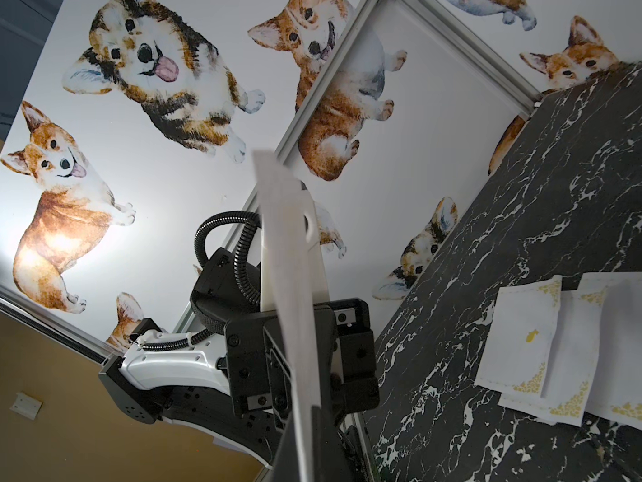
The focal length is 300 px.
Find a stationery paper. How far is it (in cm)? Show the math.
Pixel: (514, 360)
Edge pixels: (506, 393), (532, 283)
Size in pixels = sqrt((532 - 506)^2 + (393 - 283)^2) = 113 px
True size: about 14.1 cm
Depth = focal length * true size / size in pixels = 300 * 14.1 / 113 = 37.4 cm
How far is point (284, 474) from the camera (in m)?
0.07
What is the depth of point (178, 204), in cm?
72.2
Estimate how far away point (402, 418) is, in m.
0.51
